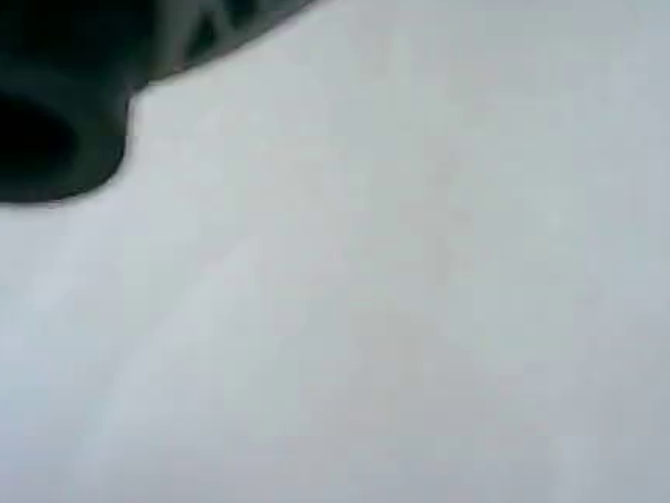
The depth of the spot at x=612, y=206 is 0.20 m.
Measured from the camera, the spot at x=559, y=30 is 0.18 m away.
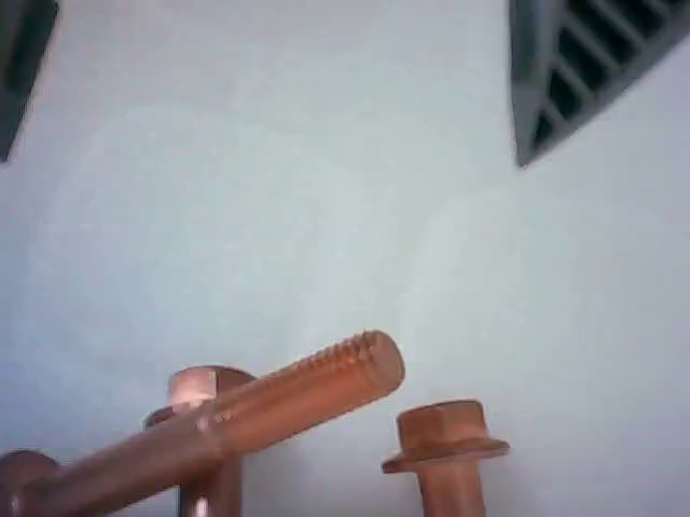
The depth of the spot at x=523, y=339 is 0.21 m.
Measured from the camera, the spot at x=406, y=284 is 0.20 m away.
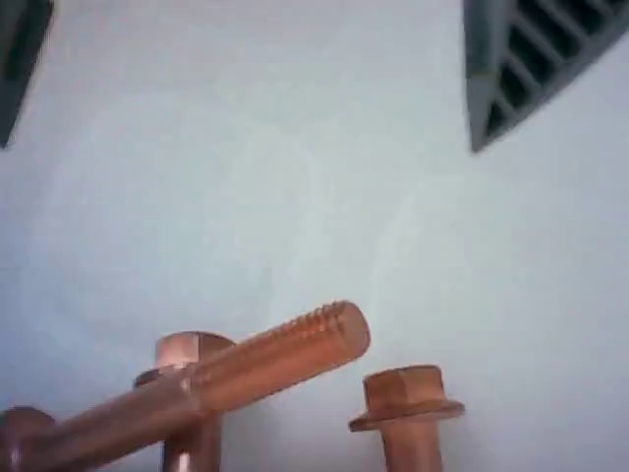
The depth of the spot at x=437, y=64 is 0.18 m.
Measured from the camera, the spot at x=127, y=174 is 0.19 m away.
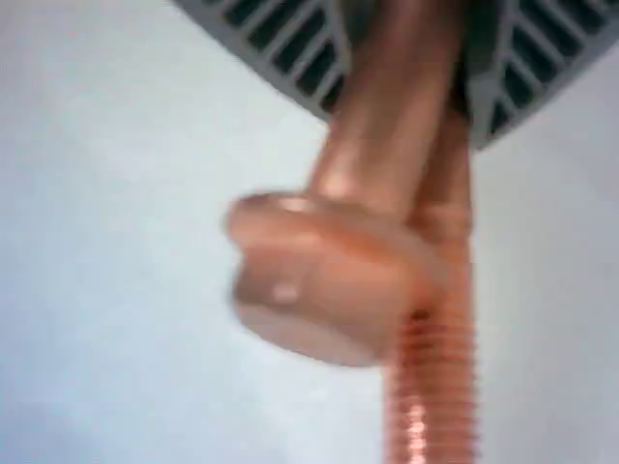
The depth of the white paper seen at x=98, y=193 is 0.14 m.
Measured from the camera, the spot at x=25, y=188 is 0.13 m away.
